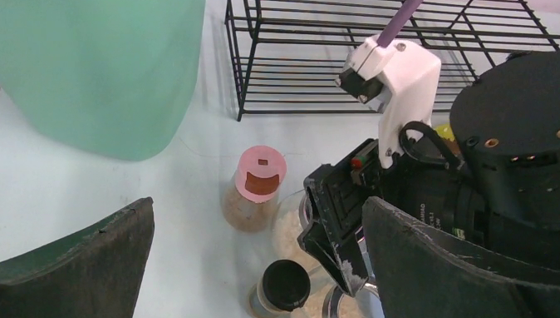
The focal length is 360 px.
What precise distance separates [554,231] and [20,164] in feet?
1.58

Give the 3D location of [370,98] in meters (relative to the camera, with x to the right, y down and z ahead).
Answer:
(0.055, -0.037, 0.225)

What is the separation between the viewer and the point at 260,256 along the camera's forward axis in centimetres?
40.5

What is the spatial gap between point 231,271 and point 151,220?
263mm

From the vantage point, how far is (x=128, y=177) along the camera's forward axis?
41.6 centimetres

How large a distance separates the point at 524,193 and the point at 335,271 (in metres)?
0.16

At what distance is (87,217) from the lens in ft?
1.25

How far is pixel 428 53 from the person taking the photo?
224 millimetres

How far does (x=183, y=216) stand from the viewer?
40.8 cm

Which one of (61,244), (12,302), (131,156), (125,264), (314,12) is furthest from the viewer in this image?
(314,12)

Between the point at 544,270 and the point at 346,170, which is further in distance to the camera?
the point at 346,170

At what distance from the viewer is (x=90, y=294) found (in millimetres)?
92

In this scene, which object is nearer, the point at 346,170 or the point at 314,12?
the point at 346,170

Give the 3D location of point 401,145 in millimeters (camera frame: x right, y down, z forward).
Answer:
(77, -9, 232)

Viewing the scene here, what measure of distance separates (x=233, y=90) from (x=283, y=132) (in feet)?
0.32

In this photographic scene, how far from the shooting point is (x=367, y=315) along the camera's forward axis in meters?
0.31

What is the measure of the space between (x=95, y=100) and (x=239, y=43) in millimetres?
293

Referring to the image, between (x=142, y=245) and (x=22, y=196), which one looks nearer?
(x=142, y=245)

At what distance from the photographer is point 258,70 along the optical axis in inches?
21.50

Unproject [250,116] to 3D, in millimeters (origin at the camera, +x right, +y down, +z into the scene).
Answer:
(-42, -59, 499)

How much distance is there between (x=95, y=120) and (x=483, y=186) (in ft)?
1.11

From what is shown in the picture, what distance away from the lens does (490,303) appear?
0.224 feet

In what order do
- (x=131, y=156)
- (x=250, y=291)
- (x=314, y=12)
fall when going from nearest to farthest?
(x=250, y=291) → (x=131, y=156) → (x=314, y=12)
